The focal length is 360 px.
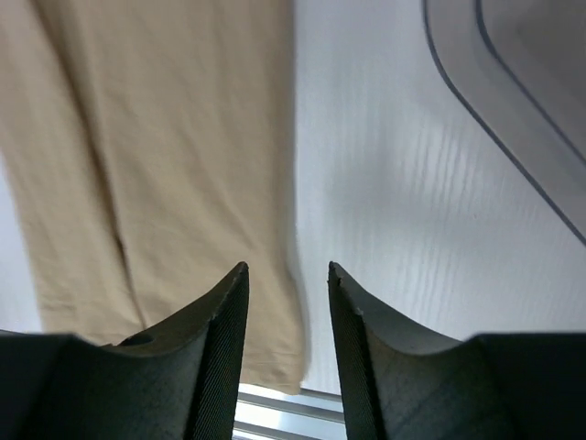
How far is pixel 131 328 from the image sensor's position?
0.845 feet

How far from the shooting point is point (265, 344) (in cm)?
24.3

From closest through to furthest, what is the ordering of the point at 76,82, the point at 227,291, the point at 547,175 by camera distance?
the point at 227,291, the point at 547,175, the point at 76,82

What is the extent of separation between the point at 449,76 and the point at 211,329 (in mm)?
155

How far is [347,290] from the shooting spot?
0.113m

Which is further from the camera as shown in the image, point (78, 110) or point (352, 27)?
point (78, 110)

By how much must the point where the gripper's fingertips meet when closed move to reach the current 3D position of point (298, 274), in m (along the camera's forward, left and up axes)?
(0.072, -0.007, -0.012)

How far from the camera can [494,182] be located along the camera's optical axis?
177 mm

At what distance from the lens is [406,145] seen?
182 mm

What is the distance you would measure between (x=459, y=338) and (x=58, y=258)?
0.274m

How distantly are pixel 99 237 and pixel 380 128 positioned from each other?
19.2cm

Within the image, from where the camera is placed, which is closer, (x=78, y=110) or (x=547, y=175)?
(x=547, y=175)

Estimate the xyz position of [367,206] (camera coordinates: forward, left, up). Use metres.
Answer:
(0.197, -0.042, 0.008)

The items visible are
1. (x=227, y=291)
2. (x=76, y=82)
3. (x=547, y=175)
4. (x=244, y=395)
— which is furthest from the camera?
(x=244, y=395)

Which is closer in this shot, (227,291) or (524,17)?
(227,291)

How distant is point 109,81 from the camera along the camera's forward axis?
0.205m

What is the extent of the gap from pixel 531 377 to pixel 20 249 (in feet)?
1.088

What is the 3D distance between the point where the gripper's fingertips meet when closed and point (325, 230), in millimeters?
64

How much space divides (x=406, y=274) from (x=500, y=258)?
0.160 ft

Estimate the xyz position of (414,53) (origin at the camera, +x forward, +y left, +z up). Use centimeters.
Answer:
(16.7, -5.8, 7.9)

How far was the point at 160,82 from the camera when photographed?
199 mm

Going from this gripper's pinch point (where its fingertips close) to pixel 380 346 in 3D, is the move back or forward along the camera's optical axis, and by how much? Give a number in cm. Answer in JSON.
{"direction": "back", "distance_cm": 8.1}

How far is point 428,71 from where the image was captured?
0.553ft

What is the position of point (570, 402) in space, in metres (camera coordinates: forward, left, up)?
(0.030, -0.024, -0.015)

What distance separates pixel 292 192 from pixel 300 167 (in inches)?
0.61

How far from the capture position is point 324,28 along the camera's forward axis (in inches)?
6.81

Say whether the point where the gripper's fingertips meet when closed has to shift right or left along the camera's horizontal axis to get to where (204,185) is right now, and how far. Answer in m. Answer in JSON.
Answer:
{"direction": "left", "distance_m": 0.050}
